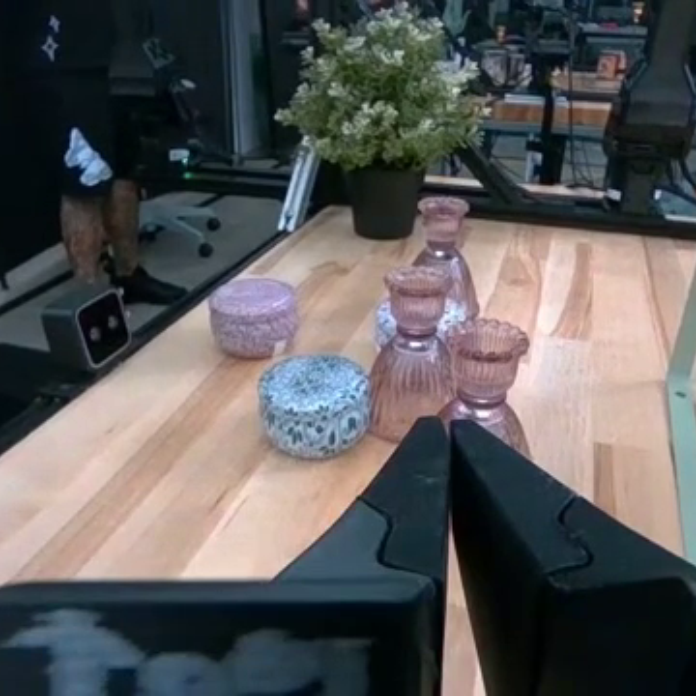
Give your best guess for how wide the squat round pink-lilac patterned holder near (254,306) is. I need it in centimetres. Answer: 6.0 centimeters
